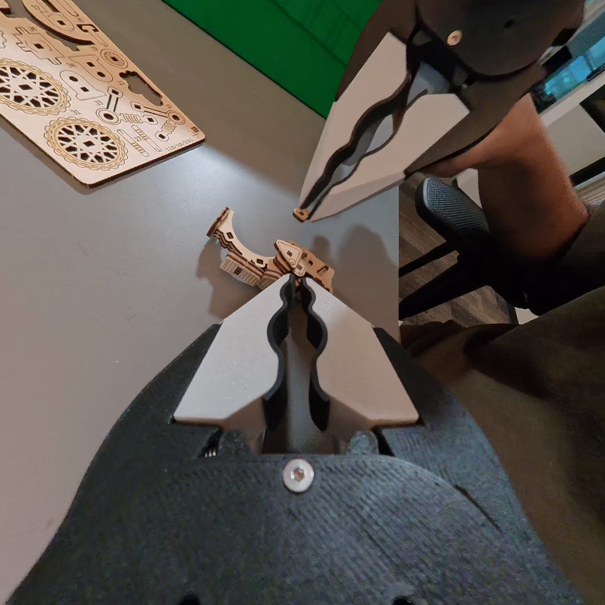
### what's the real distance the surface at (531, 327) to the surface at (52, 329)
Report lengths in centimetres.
approximately 34.7 cm

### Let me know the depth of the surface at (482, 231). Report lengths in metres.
approximately 0.307 m

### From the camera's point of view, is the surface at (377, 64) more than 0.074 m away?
yes

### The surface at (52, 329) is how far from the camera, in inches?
approximately 4.2 in

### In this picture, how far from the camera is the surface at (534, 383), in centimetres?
approximately 21.9 cm

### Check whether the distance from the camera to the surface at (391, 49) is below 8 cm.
no

